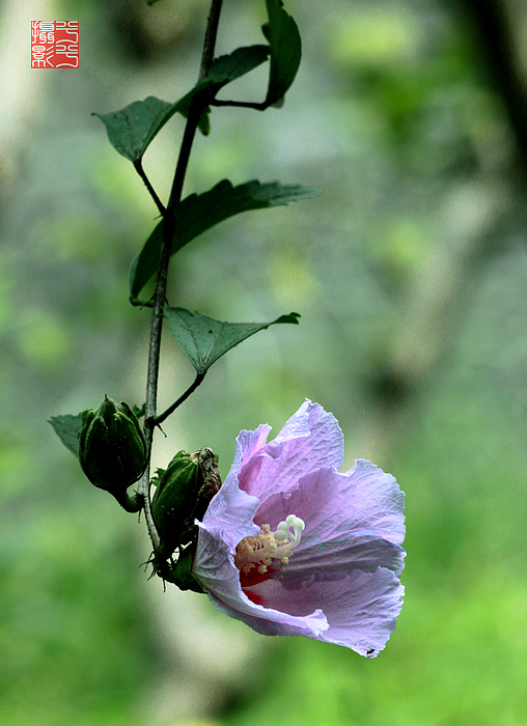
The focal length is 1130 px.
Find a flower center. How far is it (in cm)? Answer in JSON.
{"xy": [268, 548], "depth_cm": 26.7}
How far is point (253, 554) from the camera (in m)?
0.268
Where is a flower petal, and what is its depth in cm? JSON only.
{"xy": [342, 605], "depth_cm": 26.7}
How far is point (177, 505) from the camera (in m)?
0.255
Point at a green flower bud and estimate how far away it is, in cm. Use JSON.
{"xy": [112, 449], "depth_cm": 26.5}
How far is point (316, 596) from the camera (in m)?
0.267
